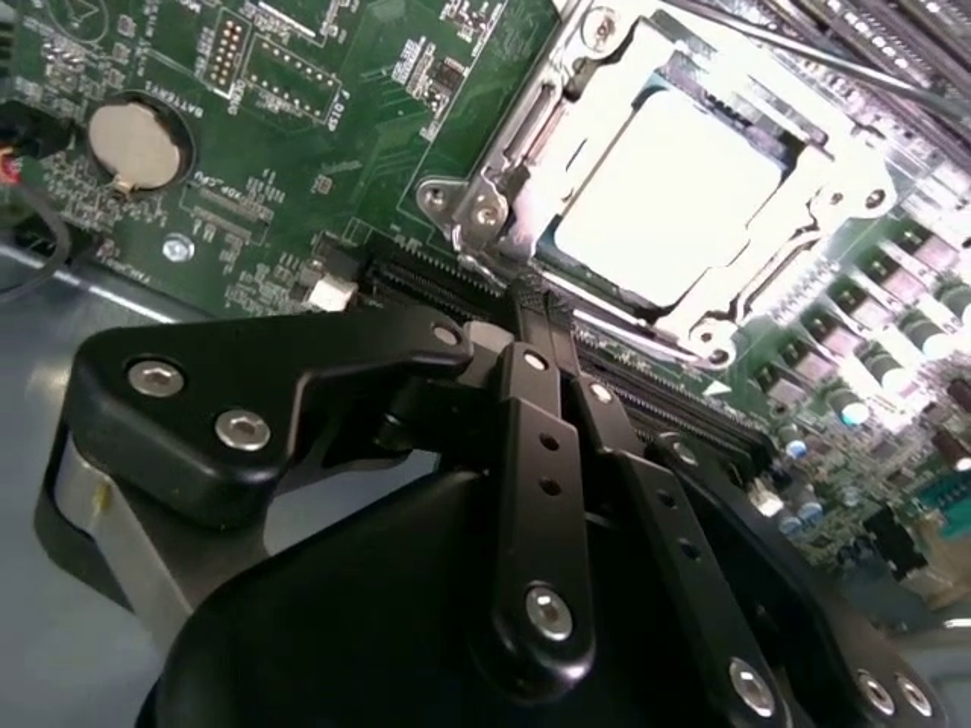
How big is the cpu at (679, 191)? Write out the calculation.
Physical span ~ 4.3 cm
Endpoints: (615, 282), (726, 126)
Span in the image = sqrt((726 - 615)**2 + (282 - 126)**2) = 191 px
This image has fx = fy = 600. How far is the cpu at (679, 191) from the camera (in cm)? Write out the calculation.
Distance = focal length * physical span / span in the image = 600 * 4.3 / 191 = 13.5 cm
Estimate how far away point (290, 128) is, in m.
0.140
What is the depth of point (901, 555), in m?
0.202
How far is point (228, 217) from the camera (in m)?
0.153
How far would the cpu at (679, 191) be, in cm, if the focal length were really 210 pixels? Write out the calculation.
Distance = focal length * physical span / span in the image = 210 * 4.3 / 191 = 4.7 cm
